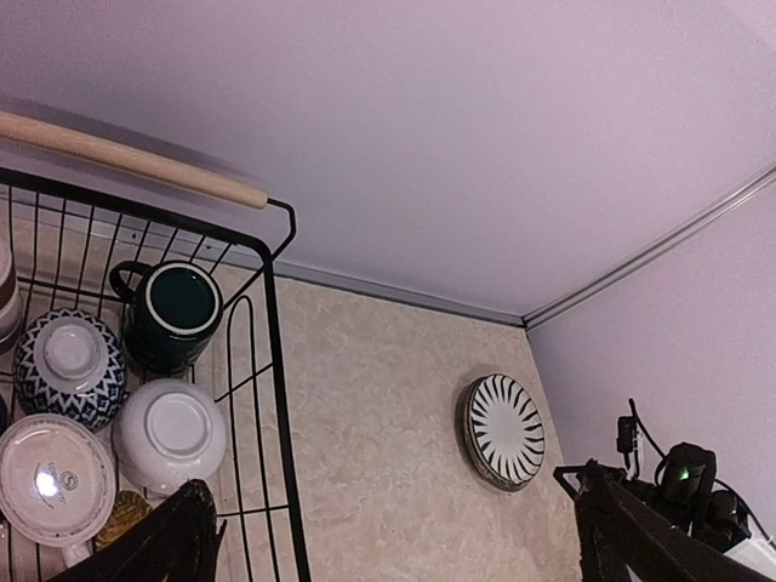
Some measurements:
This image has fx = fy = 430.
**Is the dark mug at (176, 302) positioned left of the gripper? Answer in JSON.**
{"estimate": true}

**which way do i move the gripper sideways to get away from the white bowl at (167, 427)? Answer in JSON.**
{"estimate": "right"}

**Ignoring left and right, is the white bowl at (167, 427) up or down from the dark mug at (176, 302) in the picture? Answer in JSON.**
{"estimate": "down"}

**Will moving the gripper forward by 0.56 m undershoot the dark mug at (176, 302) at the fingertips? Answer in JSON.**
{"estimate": false}

